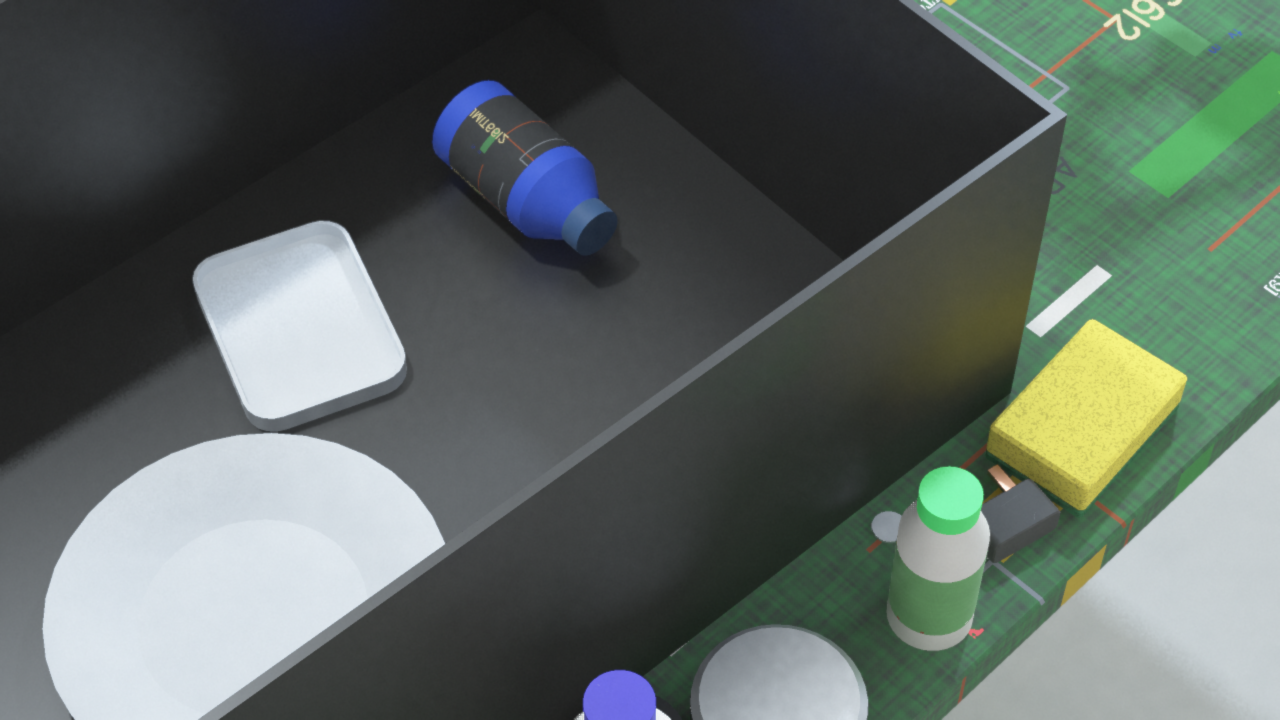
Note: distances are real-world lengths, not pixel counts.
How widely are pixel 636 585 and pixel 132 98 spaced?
396mm

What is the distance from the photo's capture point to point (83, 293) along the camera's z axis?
4.234 ft

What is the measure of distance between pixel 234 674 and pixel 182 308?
0.791ft

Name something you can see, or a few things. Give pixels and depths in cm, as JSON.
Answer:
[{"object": "sponge", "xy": [1085, 417], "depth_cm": 120.1}, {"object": "bottle", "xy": [523, 168], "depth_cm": 127.4}]

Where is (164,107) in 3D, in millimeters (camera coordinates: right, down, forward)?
(-258, -137, 1247)

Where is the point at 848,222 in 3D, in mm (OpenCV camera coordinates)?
(116, -76, 1272)

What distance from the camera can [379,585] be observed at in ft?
3.824

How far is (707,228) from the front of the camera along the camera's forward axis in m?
1.315

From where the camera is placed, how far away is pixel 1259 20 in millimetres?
1416

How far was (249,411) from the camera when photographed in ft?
4.021

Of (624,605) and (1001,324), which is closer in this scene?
(624,605)

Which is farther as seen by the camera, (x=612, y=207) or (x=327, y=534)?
(x=612, y=207)

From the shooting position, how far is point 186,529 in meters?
1.187

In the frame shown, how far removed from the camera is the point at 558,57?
1398 millimetres

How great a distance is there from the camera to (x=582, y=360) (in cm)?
125.9

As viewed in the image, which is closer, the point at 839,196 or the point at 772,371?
the point at 772,371

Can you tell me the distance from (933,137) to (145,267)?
0.455 m

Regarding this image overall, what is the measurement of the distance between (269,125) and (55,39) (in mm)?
178
